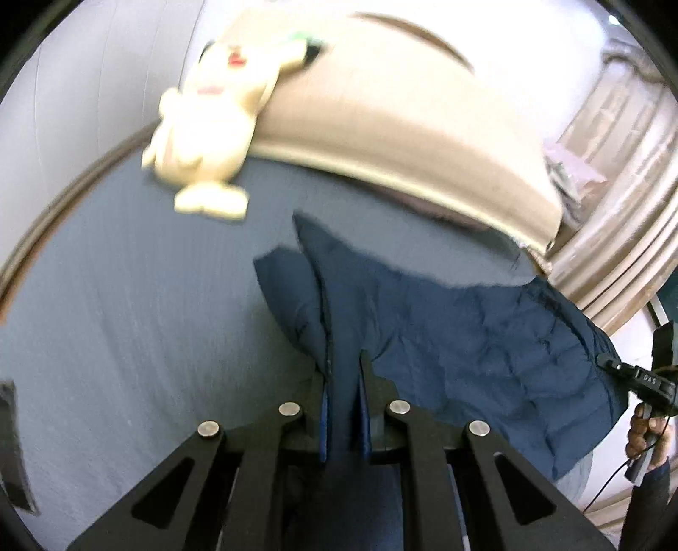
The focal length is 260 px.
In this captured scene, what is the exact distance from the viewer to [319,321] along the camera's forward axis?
13.5 centimetres

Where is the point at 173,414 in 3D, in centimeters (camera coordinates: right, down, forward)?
(-16.2, 12.0, 19.3)

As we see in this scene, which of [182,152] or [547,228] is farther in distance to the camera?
[547,228]

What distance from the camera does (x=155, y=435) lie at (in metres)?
0.171

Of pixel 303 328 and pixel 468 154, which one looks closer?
pixel 303 328

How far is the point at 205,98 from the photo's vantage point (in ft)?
0.953

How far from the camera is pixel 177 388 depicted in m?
0.210

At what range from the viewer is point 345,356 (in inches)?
4.79

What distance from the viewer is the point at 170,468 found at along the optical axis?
1.71 inches

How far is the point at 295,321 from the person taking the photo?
137 mm

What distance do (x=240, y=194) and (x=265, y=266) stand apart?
0.288 metres

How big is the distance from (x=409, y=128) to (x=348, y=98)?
152 mm

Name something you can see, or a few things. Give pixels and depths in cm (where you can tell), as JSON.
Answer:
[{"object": "pale yellow plush toy", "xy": [204, 132], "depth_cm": 30.9}, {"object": "blue-grey bed", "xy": [106, 318]}, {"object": "tan headboard", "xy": [382, 115], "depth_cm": 46.6}, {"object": "navy quilted jacket", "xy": [466, 339]}]

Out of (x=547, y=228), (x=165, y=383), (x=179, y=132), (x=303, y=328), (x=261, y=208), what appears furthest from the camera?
(x=547, y=228)

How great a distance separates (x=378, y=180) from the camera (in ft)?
1.914

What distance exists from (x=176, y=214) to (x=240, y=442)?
1.304ft

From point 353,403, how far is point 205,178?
1.339 feet

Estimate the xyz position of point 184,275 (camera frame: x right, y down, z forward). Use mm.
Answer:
(-199, -19, 288)
